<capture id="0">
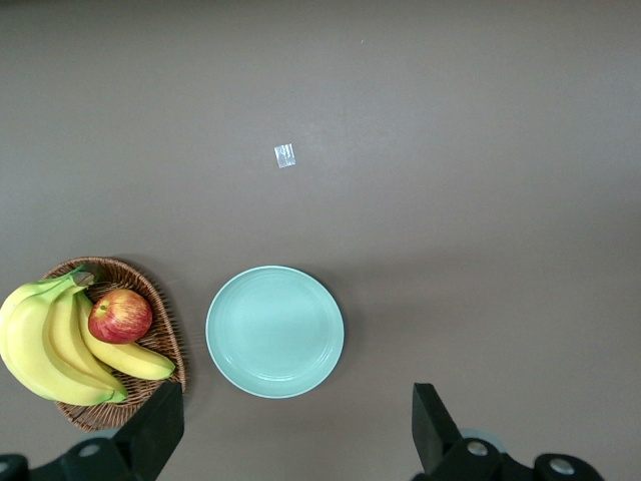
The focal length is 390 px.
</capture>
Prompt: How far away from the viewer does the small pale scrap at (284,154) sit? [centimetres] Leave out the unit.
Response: 54.6

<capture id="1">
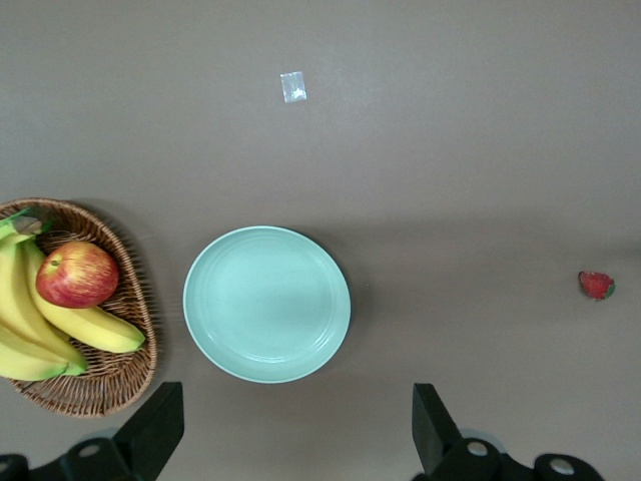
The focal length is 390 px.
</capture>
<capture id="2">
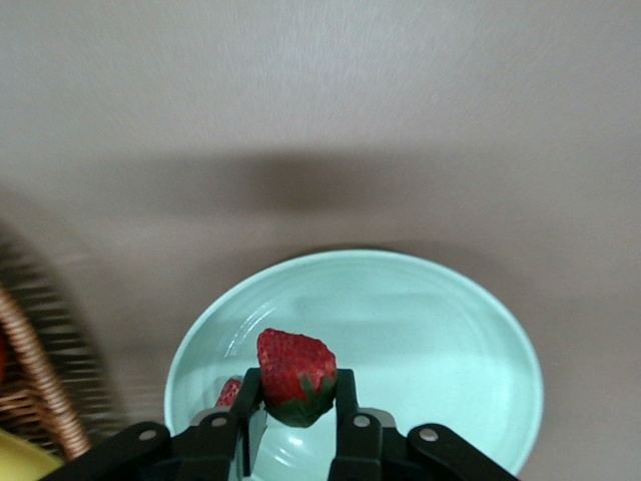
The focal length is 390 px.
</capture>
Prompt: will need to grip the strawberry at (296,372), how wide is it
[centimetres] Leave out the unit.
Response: 2.8

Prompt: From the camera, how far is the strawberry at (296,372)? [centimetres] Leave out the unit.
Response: 13.9

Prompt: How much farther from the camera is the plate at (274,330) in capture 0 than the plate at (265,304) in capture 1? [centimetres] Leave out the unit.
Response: 9.6

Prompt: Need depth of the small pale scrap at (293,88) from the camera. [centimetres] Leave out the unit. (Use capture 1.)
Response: 42.6

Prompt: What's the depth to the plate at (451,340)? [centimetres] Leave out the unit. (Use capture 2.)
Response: 21.3

